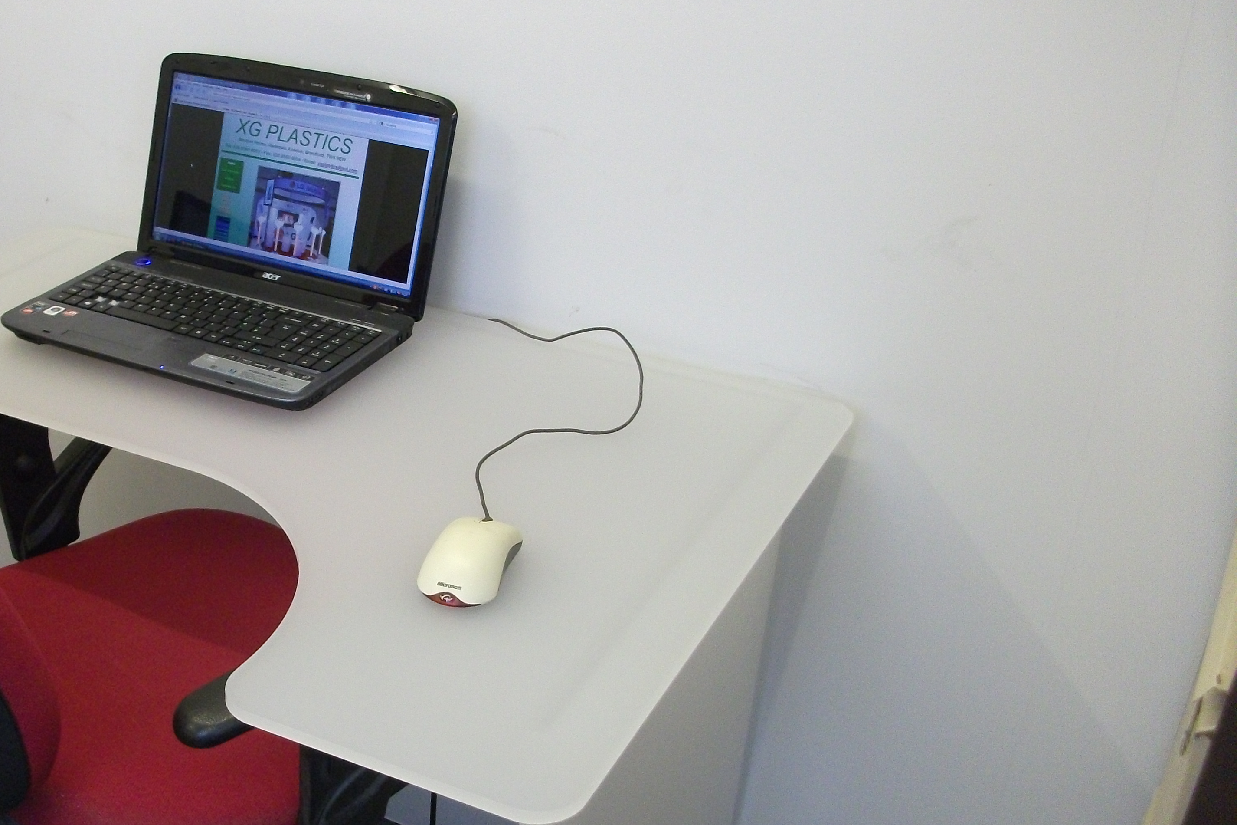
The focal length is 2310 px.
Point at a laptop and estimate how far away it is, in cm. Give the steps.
Pixel: (266, 235)
Endpoints: (82, 353), (450, 103)
Apparent size = sqrt((450 - 82)**2 + (353 - 103)**2) = 445 px
Real size ~ 48.6 cm
Distance = focal length * real size / apparent size = 2310 * 48.6 / 445 = 252.3 cm
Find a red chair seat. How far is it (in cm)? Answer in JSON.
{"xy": [138, 683], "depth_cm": 236.4}
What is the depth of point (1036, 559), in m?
2.406
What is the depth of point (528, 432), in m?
2.365
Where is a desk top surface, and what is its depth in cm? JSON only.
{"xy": [396, 494], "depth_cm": 226.0}
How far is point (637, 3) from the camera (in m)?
2.360
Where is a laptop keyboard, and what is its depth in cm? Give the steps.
Pixel: (217, 319)
Endpoints: (54, 291), (363, 346)
Apparent size = sqrt((363 - 54)**2 + (346 - 291)**2) = 314 px
Real size ~ 34.1 cm
Distance = focal length * real size / apparent size = 2310 * 34.1 / 314 = 250.9 cm
